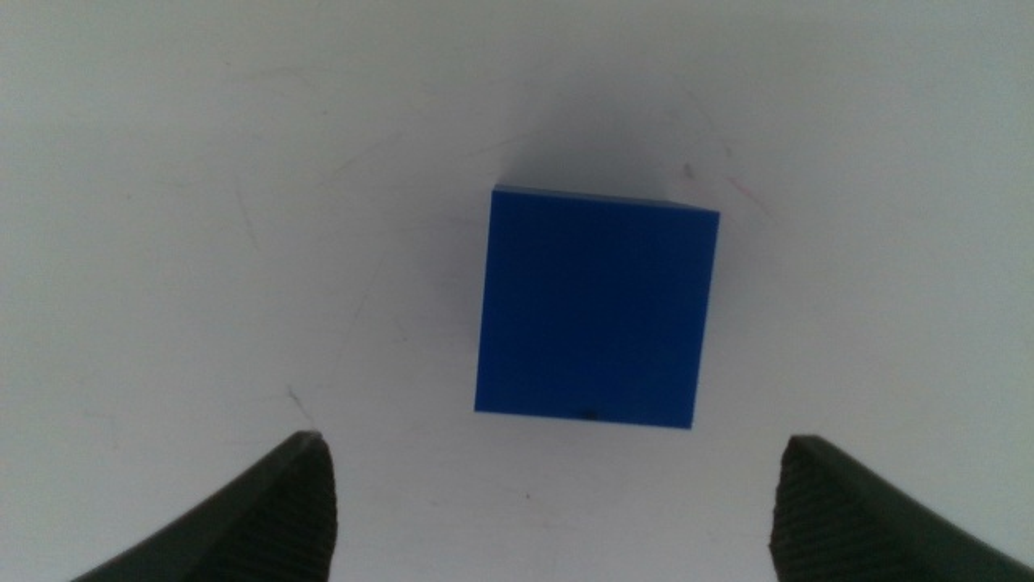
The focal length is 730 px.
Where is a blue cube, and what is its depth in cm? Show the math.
Position in the image: (596, 307)
Edge pixels: (483, 298), (705, 319)
Span in the image = √((705 − 483)² + (319 − 298)²) = 223 px
Real span ≈ 5.1 cm
Distance = focal length × real span / span in the image = 730 × 5.1 / 223 = 16.7 cm
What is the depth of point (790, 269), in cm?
21.6
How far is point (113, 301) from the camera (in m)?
0.22
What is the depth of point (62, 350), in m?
0.22
